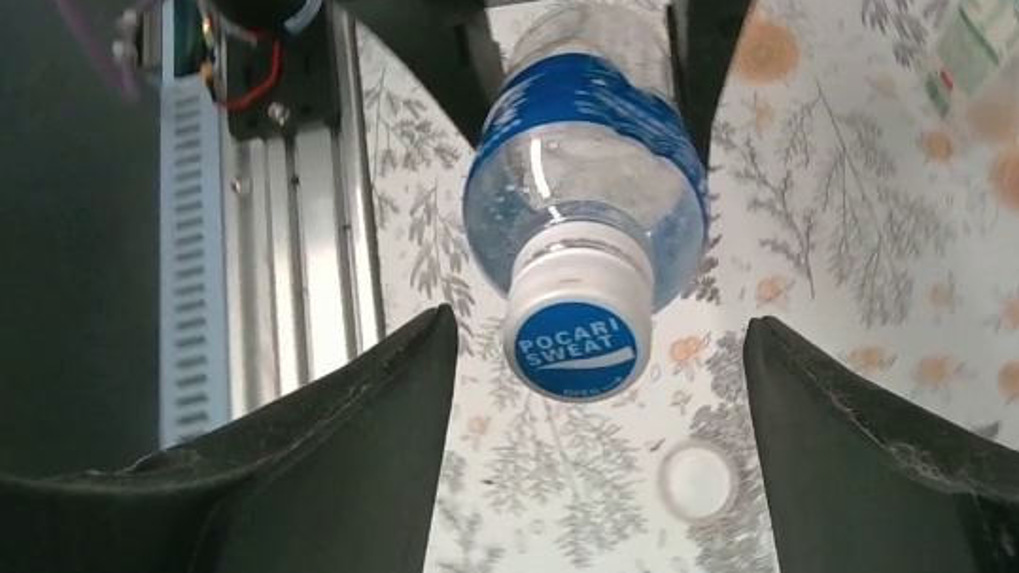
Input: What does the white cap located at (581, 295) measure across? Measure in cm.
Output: ~2.9 centimeters
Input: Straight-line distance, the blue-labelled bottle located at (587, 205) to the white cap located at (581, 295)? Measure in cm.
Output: ~3.1 centimeters
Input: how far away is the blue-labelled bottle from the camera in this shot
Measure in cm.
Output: ~16.8 centimeters
